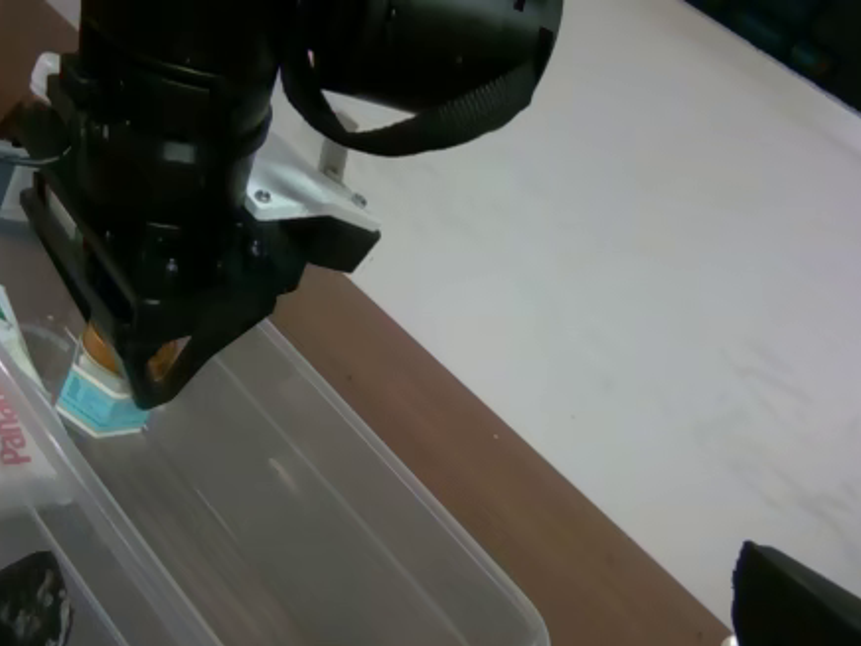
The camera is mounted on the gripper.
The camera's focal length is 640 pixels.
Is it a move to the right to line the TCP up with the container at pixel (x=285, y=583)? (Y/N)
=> N
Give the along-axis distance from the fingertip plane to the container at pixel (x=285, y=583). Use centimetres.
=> Approximately 16.8 cm
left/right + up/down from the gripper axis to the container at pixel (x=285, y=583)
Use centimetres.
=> 4.7 cm to the left, 16.4 cm down
